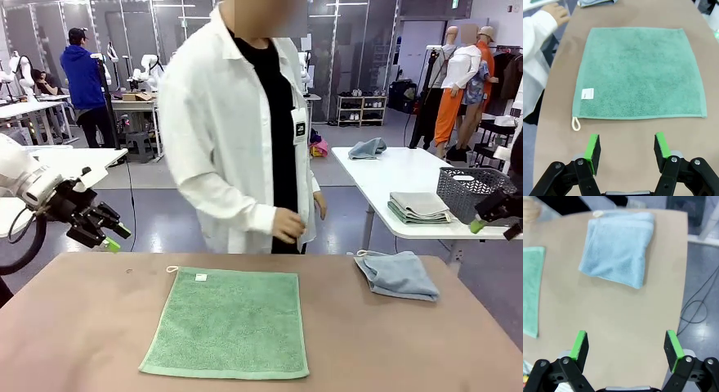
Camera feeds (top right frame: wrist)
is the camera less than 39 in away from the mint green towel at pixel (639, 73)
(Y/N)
Y.
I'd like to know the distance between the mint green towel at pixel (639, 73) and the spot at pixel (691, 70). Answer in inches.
6.2
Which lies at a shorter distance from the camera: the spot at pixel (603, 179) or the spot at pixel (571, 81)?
spot at pixel (603, 179)
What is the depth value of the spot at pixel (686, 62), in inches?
16.3
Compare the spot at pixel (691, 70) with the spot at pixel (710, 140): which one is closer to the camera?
spot at pixel (710, 140)
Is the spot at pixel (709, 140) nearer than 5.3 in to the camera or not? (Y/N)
N.
